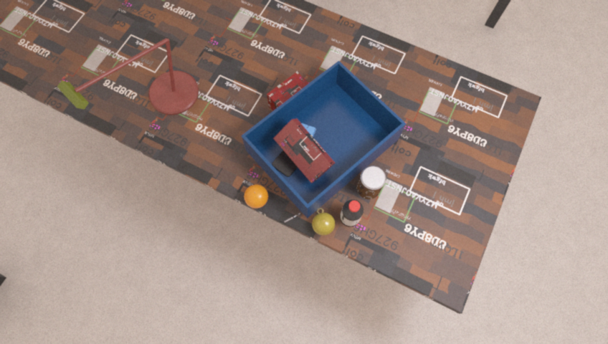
The Euclidean distance from the bottle @ [351, 213] to the box @ [304, 150] measures 0.24m.
Between the box @ [304, 150] and pixel [253, 289], the nearer to the camera turns out to be the box @ [304, 150].
In the real scene, pixel [253, 289] and pixel [350, 89] are separated by 1.06m, point to point.
Looking at the bottle @ [351, 213] and pixel [322, 98], what sits nearer the lens is the bottle @ [351, 213].
From the can @ [371, 182] to pixel [227, 148] it is 0.48m.
From the viewpoint of this photo, pixel [319, 174] is 1.28m away.
The depth of the can @ [371, 182] is 1.25m.
The distance from the camera to pixel [316, 40] comes out to 1.54m.
